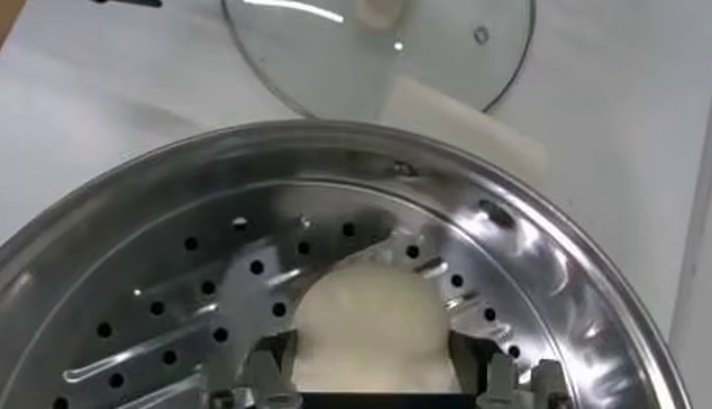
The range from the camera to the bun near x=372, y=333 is 0.224 metres.
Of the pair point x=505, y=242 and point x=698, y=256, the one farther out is point x=698, y=256.
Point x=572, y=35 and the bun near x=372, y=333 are 0.415 metres apart.
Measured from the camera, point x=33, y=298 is 0.190 metres away.
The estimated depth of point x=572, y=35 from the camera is 0.511 metres.
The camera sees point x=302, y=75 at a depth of 0.437 metres.
